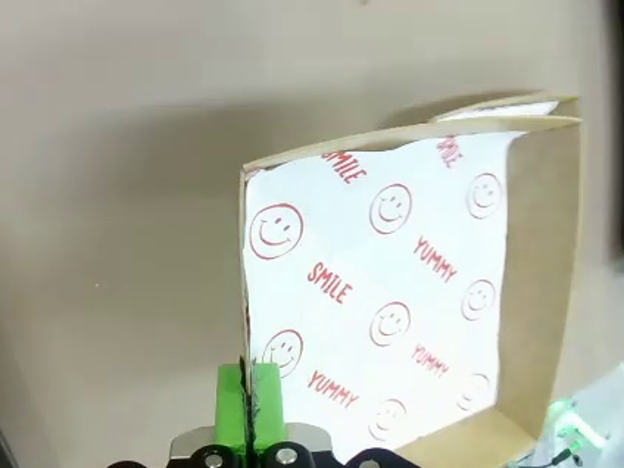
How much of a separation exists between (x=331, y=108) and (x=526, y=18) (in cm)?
16.1

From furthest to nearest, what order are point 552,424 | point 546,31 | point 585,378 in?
1. point 552,424
2. point 585,378
3. point 546,31

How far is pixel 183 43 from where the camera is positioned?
0.255m

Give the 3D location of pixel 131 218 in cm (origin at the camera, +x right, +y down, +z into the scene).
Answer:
(-9.5, -0.8, 27.0)

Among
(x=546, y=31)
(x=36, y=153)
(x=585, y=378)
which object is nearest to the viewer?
(x=36, y=153)

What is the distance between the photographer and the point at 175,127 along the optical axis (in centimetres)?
26.5

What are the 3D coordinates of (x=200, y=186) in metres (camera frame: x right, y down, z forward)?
(-0.059, -0.026, 0.278)

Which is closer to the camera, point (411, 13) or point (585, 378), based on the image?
point (411, 13)

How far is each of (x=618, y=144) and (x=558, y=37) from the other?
0.113 meters

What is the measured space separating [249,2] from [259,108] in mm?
58

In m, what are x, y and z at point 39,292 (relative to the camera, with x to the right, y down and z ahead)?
(-0.147, 0.032, 0.261)

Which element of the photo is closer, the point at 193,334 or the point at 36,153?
the point at 36,153

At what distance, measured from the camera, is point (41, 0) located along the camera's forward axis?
0.222 metres

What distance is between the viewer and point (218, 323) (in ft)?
0.996

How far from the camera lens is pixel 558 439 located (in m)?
0.678

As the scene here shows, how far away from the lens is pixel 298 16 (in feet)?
0.894

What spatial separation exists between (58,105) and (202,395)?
0.190m

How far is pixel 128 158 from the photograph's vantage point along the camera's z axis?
26.1cm

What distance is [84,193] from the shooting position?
257mm

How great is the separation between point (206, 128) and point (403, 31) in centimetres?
13.0

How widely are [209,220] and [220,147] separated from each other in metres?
0.040

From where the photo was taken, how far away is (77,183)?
25.4 cm

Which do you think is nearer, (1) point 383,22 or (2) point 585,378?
(1) point 383,22
